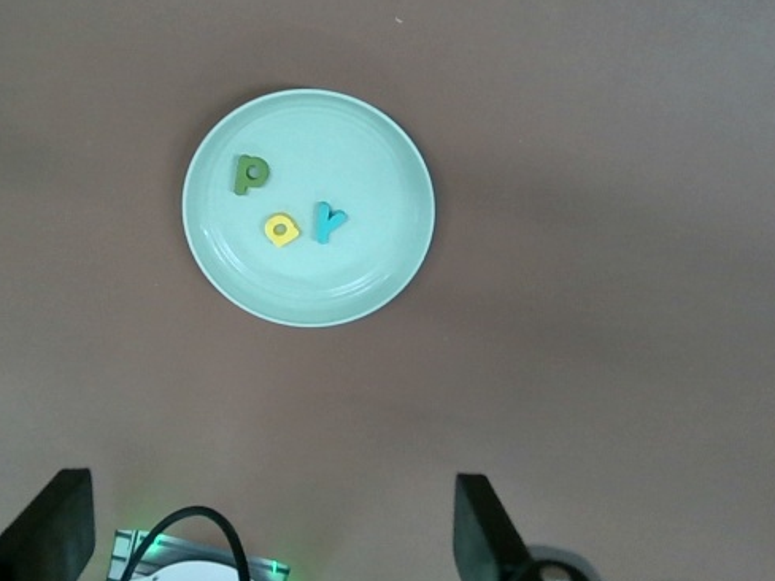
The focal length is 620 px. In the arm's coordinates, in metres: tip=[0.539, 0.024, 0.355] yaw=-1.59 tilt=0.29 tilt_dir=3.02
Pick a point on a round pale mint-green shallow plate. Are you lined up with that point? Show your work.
Round pale mint-green shallow plate: pixel (308, 207)
Spot straight below the gripper: (314, 163)
Error right in the picture ≈ -0.005 m
Error up in the picture ≈ -0.036 m
Picture right, in the arm's axes = (cos(yaw), sin(yaw)) = (cos(-1.59), sin(-1.59)) = (-0.019, -1.000)
Picture up, in the arm's axes = (-sin(yaw), cos(yaw)) = (1.000, -0.019)
Move = error right · picture right + error up · picture up = -0.005 · (-0.019, -1.000) + (-0.036) · (1.000, -0.019) = (-0.036, 0.006) m
Goal = tip + move = (0.539, 0.024) + (-0.036, 0.006) = (0.503, 0.030) m
Length of the move = √((-0.036)² + 0.006²) = 0.036 m
Lined up (within 0.02 m)? 0.036 ≥ 0.02, so no
